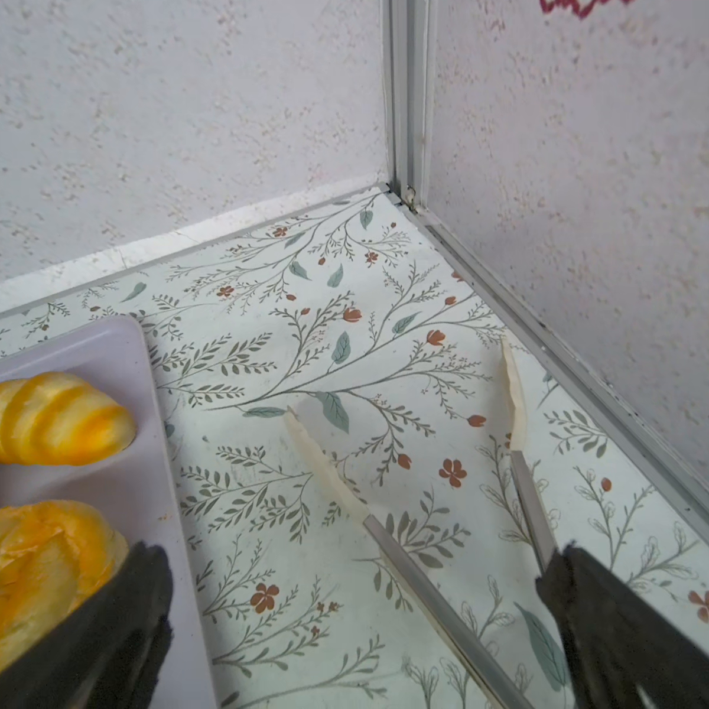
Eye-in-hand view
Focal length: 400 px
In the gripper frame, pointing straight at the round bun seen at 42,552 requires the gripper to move down.
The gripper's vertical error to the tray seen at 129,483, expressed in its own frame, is 4.2 inches down.
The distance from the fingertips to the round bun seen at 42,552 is 7.7 inches.
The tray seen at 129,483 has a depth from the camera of 10.3 inches.
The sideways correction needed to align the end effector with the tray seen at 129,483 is 6.1 inches left.
